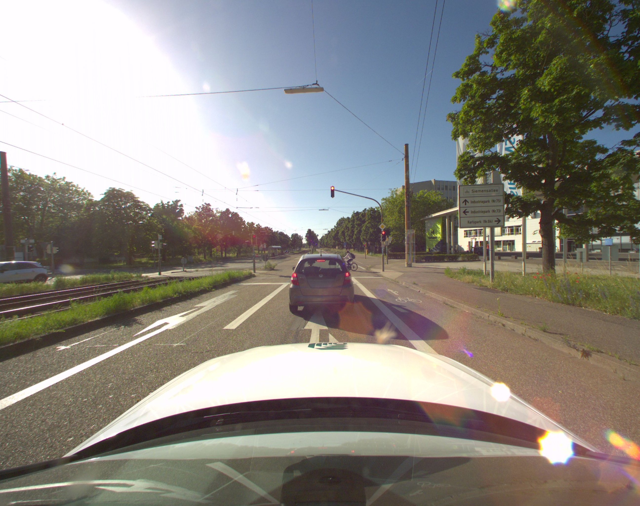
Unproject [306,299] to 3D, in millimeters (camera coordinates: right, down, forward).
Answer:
(-433, 1140, 5800)

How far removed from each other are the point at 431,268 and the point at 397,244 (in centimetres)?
3333

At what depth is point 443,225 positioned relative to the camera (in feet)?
157

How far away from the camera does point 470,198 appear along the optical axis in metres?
10.1

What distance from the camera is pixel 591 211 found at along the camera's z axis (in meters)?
11.2

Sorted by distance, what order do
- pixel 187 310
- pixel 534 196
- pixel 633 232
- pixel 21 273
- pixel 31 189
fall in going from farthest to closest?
pixel 31 189, pixel 21 273, pixel 534 196, pixel 633 232, pixel 187 310

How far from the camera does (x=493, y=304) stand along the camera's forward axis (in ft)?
21.1

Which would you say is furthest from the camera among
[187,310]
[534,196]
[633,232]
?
[534,196]

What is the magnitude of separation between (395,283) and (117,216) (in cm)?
4343

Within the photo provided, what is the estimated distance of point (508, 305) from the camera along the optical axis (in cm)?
628

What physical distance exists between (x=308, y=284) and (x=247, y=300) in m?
3.14

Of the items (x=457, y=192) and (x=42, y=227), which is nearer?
(x=457, y=192)

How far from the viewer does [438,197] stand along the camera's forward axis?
5349 cm

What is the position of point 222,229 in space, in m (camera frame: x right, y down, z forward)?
(-28.63, -6.12, 67.02)

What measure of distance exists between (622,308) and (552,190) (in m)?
6.67

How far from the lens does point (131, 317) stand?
19.6ft

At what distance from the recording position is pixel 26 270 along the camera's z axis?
1450cm

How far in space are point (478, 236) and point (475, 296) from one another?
78.0m

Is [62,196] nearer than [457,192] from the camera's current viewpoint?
No

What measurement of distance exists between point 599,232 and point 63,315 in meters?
17.3

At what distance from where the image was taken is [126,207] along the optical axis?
39.2 m

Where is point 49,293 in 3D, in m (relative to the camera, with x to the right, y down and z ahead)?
(-12.59, 1.89, 10.96)
